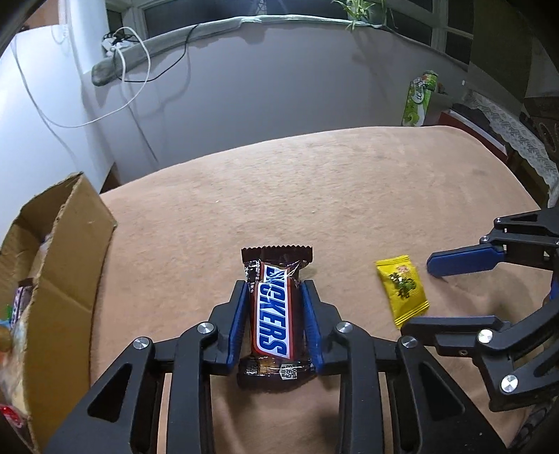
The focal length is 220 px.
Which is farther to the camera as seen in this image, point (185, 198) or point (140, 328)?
point (185, 198)

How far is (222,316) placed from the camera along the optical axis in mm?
87

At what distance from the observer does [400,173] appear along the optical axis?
0.651ft

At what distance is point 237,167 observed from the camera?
0.207 meters

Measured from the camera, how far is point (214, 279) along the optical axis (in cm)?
13.3

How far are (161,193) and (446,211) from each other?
0.279 metres

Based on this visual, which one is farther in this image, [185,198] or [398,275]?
[185,198]

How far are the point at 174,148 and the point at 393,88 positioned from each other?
817 millimetres

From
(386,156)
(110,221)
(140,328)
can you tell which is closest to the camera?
(140,328)

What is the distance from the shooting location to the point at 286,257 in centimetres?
12.5

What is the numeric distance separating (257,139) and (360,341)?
2.222 ft

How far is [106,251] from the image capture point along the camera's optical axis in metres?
0.148

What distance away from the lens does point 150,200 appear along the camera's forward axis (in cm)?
18.4

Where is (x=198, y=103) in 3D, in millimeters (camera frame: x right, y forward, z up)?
(-225, 511, 349)

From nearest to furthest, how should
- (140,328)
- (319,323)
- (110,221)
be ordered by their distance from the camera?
1. (319,323)
2. (140,328)
3. (110,221)

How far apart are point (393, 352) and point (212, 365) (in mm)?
68

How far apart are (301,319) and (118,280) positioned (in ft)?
0.455

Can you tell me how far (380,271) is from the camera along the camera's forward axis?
4.99 inches

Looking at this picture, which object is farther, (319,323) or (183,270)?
(183,270)

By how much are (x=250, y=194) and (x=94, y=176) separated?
1.723ft

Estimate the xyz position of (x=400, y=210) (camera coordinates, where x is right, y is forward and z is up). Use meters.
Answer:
(0.104, 0.166, 0.014)

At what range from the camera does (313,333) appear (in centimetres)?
7.9

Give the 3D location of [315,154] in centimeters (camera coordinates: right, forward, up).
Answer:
(3.8, 21.8, 7.6)
